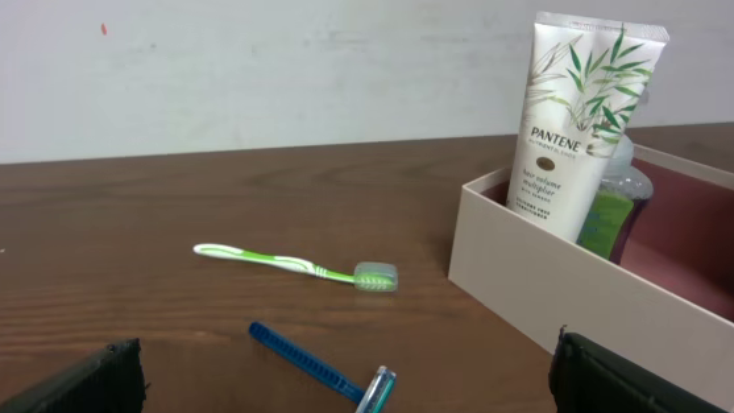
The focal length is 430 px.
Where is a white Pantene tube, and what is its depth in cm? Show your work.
Location: (594, 54)
Edge pixels: (517, 213), (605, 22)
Size in the image = sqrt((605 - 517)^2 + (213 - 22)^2) = 210 px
Actual size: about 13.0 cm
Distance = focal length * actual size / size in the image = 430 * 13.0 / 210 = 26.6 cm
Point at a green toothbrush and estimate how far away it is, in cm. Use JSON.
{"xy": [376, 276], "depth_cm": 35.5}
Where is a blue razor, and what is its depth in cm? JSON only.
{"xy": [369, 399], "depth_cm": 25.8}
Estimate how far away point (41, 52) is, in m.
0.510
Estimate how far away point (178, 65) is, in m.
0.539
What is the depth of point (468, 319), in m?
0.330
